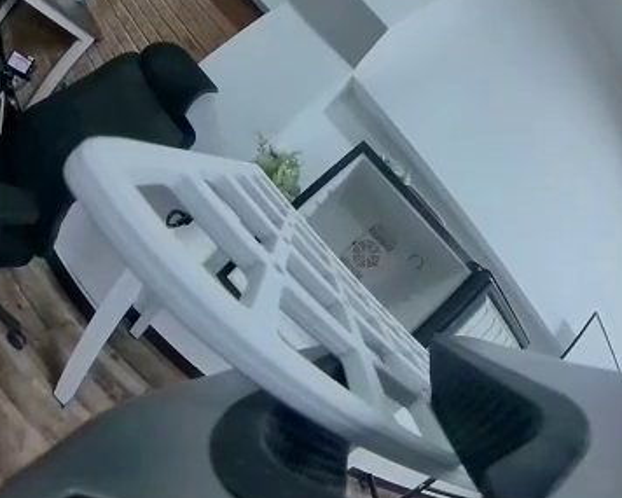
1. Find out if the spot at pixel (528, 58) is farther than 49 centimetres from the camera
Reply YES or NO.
YES.
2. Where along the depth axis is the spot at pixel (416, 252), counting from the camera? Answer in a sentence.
The spot at pixel (416, 252) appears at a camera distance of 71.3 centimetres.
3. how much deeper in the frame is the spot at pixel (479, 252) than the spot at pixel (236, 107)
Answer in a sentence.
The extra depth of the spot at pixel (479, 252) over the spot at pixel (236, 107) is 15.6 centimetres.
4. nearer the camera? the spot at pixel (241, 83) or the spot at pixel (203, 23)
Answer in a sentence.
In the depth comparison of the spot at pixel (241, 83) and the spot at pixel (203, 23), the closer one is the spot at pixel (241, 83).
